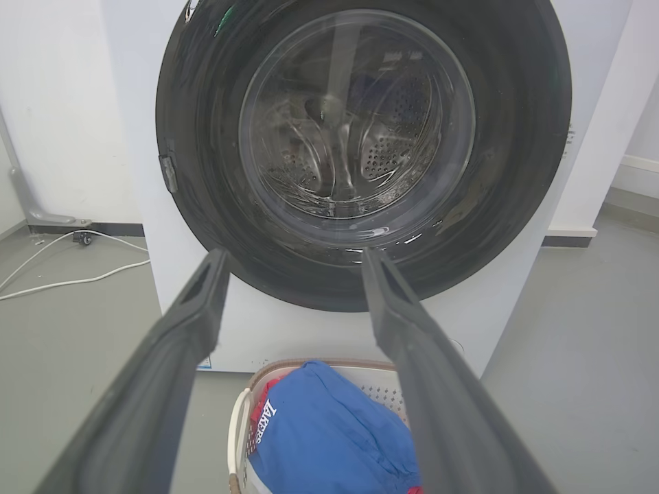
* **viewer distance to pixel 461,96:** 42.4 centimeters
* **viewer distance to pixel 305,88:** 43.2 centimeters
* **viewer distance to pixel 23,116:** 91.0 centimeters
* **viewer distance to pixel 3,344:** 70.0 centimeters
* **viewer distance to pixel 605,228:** 140.7 centimeters
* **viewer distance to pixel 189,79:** 36.4 centimeters
